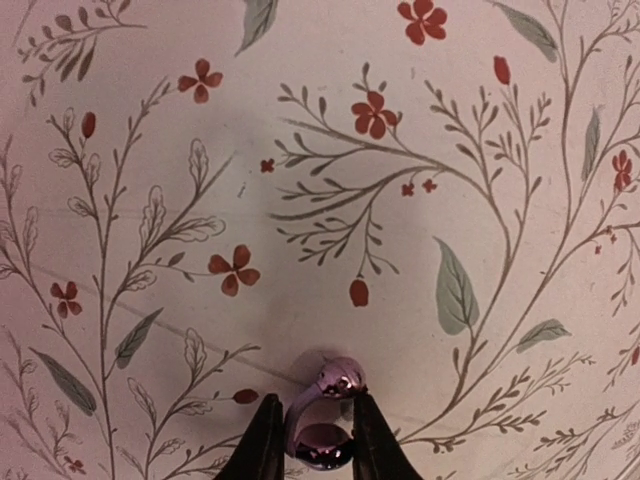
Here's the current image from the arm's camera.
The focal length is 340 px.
[request] To line the hand up with the earbud at (323, 445), how far left or right, and how far up or down? Reply in plain English.
[reply] Slide 0.002 metres right and 0.006 metres down.
